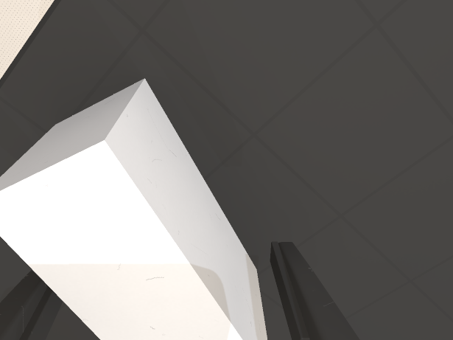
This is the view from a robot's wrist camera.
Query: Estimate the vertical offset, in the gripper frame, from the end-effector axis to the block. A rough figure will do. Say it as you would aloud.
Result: up: three centimetres
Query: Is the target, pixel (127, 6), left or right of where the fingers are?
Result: left
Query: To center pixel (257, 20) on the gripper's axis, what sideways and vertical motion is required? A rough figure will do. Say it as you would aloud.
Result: right: three centimetres / up: seven centimetres
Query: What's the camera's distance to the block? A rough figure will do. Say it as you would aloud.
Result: eight centimetres
